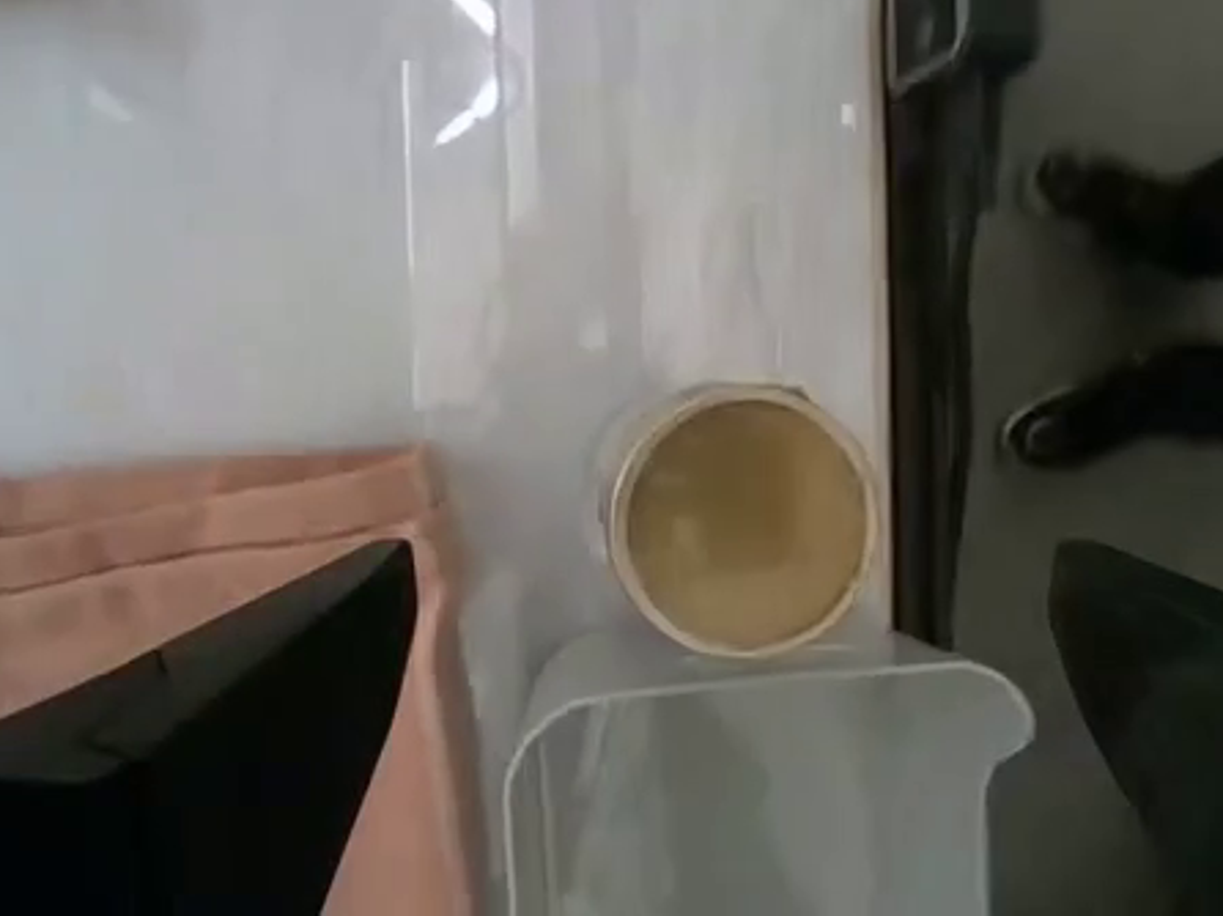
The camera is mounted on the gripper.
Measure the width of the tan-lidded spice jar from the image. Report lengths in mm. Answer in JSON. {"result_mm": 59}
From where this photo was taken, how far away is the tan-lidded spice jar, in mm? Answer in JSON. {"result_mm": 189}
